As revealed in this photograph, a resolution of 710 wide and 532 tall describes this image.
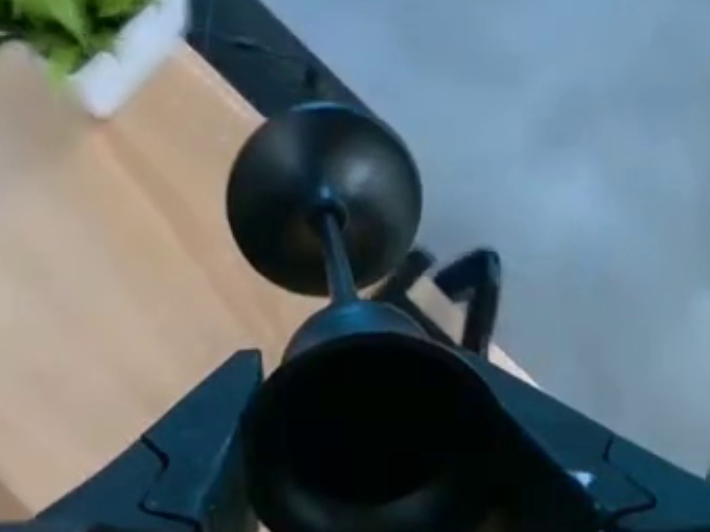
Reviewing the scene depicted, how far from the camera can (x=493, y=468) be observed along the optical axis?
8.4 centimetres

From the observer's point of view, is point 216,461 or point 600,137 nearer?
point 216,461

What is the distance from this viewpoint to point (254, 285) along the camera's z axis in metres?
0.316

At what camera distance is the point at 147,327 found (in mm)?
304

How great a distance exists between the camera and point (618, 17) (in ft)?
4.942

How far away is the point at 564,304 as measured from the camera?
4.446 feet

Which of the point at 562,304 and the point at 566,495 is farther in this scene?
the point at 562,304

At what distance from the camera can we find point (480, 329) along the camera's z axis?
43.6 centimetres

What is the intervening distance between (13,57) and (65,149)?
5.5 cm

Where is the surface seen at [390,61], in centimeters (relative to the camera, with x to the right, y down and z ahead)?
(7.0, -41.7, 139.3)

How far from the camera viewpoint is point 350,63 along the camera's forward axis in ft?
4.513

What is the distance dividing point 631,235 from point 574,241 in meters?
0.122

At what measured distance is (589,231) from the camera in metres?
1.395

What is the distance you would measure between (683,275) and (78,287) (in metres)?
1.356

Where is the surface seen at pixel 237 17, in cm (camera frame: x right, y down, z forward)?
(-14.9, -31.3, 84.4)

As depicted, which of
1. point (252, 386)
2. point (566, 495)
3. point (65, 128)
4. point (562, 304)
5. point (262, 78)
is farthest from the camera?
point (562, 304)

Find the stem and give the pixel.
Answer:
(336, 256)

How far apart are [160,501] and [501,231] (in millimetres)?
1340
